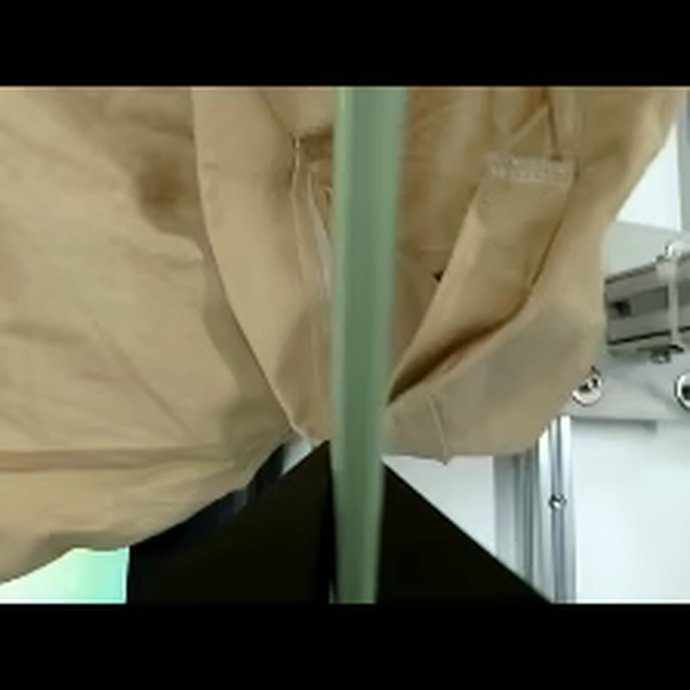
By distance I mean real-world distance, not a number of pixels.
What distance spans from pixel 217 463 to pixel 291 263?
0.09 metres

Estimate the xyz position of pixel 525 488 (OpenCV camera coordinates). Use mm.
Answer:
(96, 62, 350)

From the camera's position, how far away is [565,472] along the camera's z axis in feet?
1.18

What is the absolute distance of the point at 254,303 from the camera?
300 millimetres

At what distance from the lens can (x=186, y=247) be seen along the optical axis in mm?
295

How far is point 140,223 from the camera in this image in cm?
29.1

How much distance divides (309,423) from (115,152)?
5.26 inches

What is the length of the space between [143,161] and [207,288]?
0.06 meters

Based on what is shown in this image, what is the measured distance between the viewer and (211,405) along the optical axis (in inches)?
11.46

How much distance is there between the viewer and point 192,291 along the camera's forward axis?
0.960 feet

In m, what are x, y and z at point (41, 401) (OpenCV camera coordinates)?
(-0.103, 0.017, 0.272)

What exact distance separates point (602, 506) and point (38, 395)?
0.27m

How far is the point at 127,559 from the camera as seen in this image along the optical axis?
0.944ft

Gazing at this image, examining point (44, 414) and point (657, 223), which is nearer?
point (44, 414)

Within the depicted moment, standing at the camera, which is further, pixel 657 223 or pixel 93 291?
pixel 657 223

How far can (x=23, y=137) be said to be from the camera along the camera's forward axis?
0.28 m

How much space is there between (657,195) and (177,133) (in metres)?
0.26

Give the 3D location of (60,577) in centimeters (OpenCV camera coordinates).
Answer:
(-9.8, 8.3, 27.7)

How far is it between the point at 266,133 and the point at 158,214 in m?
0.06

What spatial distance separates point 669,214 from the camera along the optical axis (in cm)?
39.9
